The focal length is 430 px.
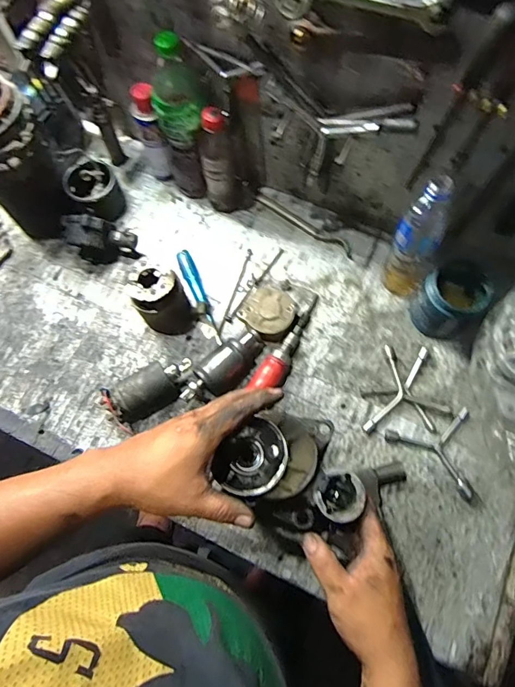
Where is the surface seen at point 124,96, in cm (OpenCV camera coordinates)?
(-23.5, -43.7, 75.8)

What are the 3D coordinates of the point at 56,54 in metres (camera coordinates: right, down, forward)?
(-0.273, -0.394, 0.584)

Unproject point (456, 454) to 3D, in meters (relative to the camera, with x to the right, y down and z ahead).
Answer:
(0.292, 0.163, 0.630)

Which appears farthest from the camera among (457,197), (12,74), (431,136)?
(12,74)

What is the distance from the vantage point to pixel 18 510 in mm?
363

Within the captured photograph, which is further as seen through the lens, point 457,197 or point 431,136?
point 457,197

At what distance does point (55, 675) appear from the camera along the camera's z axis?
0.784 ft

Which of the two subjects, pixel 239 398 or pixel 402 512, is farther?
pixel 402 512

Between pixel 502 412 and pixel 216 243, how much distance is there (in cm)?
52.2

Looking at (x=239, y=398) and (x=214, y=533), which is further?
(x=214, y=533)

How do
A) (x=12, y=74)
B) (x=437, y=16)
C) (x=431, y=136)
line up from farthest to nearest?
1. (x=12, y=74)
2. (x=431, y=136)
3. (x=437, y=16)

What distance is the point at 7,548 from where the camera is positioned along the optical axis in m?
0.36

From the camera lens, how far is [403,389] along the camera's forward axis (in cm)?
66.1

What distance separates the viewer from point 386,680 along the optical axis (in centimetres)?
37.1

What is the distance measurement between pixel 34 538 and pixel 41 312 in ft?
1.47

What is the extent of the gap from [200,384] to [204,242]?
10.72 inches

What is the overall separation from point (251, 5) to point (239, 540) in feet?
2.15

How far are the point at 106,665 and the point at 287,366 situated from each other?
0.46 m

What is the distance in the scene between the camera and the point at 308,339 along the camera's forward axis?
2.284ft

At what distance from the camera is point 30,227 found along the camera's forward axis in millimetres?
750

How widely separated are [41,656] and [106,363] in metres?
0.48

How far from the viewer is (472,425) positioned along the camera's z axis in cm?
64.3

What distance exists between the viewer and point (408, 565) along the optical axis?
583 mm
